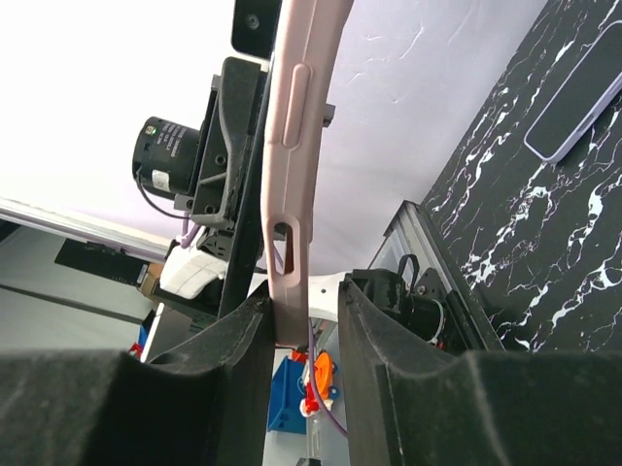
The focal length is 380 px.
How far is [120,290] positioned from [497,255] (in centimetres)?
319.0

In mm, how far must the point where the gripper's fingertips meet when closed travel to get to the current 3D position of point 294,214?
54

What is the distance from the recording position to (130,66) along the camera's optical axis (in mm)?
646

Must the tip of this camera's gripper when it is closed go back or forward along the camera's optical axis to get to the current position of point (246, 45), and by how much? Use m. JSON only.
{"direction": "forward", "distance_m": 0.096}

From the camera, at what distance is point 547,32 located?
1.734 feet

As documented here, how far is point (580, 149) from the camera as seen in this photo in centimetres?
41.2

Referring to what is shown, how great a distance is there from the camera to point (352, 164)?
74.7 cm

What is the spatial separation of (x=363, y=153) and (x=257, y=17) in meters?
0.519

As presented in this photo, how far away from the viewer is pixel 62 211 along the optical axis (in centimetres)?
78.9

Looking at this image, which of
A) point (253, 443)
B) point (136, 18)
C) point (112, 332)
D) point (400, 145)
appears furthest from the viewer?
point (112, 332)

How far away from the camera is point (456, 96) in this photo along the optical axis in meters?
0.675

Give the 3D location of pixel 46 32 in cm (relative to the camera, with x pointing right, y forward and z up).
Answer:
(-43.5, 61.8, 33.6)

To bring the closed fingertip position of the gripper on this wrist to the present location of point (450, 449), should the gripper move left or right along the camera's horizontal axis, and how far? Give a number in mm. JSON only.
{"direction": "right", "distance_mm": 16}

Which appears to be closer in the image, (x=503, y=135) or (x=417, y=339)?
(x=417, y=339)

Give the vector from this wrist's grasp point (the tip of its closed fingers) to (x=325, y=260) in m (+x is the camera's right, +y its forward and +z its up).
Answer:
(0.032, 0.725, -0.035)

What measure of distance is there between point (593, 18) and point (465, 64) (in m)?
0.208

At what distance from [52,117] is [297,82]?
788 mm

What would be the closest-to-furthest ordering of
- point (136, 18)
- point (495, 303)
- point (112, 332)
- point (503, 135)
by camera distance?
point (495, 303), point (503, 135), point (136, 18), point (112, 332)

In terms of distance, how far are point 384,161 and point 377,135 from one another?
0.056 meters

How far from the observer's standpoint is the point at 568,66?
46.9 centimetres

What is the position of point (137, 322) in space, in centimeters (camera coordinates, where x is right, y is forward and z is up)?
(-135.1, 294.3, -66.8)

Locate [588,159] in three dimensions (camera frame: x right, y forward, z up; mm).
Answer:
(292, 398, 82)

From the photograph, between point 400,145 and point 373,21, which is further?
point 400,145

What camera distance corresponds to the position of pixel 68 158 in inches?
28.80

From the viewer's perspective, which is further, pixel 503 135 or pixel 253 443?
pixel 503 135

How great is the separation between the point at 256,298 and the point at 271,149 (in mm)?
49

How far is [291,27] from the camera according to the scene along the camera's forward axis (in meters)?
0.079
